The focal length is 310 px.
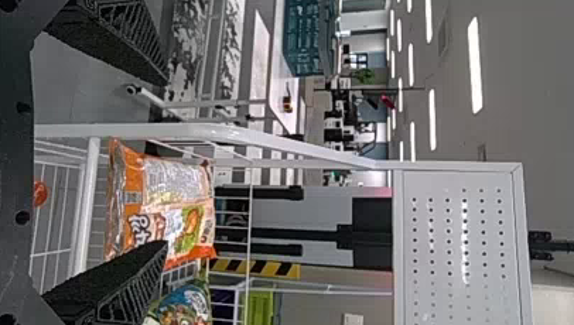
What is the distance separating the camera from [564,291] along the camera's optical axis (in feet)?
5.742

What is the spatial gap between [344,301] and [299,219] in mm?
616

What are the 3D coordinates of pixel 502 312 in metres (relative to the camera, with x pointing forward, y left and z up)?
(0.444, -0.319, -0.223)

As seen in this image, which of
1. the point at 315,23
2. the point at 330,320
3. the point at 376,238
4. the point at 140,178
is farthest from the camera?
the point at 330,320

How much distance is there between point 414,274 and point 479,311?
0.103 metres

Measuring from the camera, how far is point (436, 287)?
46.6 centimetres

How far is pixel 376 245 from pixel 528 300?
91.1cm

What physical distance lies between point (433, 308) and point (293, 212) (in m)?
1.693

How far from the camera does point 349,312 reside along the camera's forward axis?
78.85 inches

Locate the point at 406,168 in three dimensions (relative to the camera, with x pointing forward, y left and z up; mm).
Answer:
(489, -192, -10)

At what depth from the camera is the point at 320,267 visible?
2127 millimetres

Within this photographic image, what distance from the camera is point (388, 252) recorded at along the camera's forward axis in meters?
1.372

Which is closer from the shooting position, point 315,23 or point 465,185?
point 465,185

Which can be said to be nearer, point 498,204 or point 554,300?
point 498,204

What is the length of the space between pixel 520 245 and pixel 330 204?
5.465 ft

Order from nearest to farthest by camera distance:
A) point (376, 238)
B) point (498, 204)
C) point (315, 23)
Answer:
1. point (498, 204)
2. point (376, 238)
3. point (315, 23)

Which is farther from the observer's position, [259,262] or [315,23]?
[259,262]

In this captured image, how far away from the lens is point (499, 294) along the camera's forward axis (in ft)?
1.470

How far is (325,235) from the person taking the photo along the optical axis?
1385 millimetres

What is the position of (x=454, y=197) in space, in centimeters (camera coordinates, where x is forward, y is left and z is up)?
(47.7, -26.4, -5.5)

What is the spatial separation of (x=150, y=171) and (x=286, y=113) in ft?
4.504

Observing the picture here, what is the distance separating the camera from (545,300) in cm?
176.0

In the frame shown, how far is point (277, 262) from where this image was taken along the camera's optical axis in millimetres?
2186
